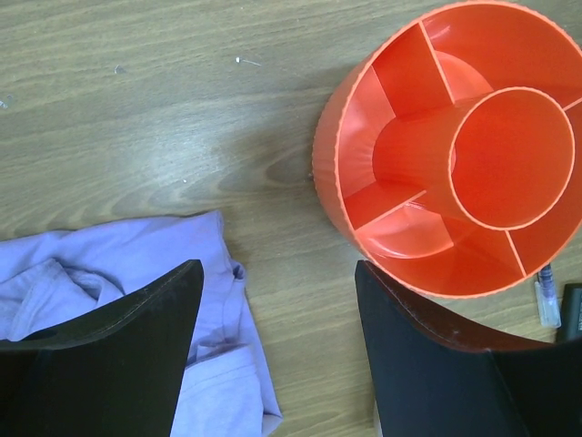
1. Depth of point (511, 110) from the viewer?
It's about 17 centimetres away.
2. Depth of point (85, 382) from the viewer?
It's about 7 centimetres away.
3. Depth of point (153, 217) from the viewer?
It's about 25 centimetres away.
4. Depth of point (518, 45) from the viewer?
It's about 19 centimetres away.
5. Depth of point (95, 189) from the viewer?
It's about 25 centimetres away.
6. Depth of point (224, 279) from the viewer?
It's about 24 centimetres away.
